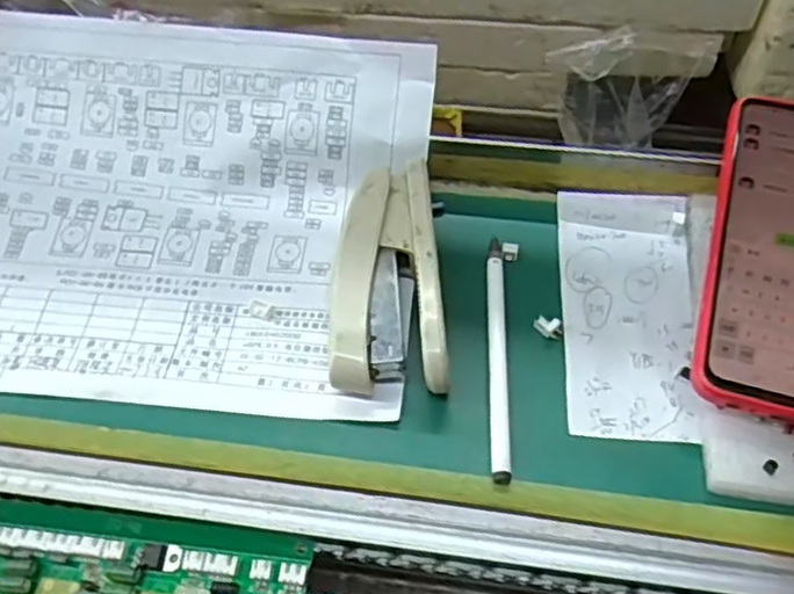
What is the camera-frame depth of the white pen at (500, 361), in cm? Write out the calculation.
Edge pixels: (492, 238), (502, 485)
Physical size parallel to the image plane: about 11.1 cm
Apparent size = sqrt((502 - 492)^2 + (485 - 238)^2) = 247 px
Focal length: about 760 px
Depth = focal length * physical size / apparent size = 760 * 11.1 / 247 = 34.2 cm
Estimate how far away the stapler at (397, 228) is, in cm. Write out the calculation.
Edge pixels: (366, 175), (371, 396)
Physical size parallel to the image plane: about 10.3 cm
Apparent size = sqrt((371 - 366)^2 + (396 - 175)^2) = 221 px
Depth = focal length * physical size / apparent size = 760 * 10.3 / 221 = 35.4 cm
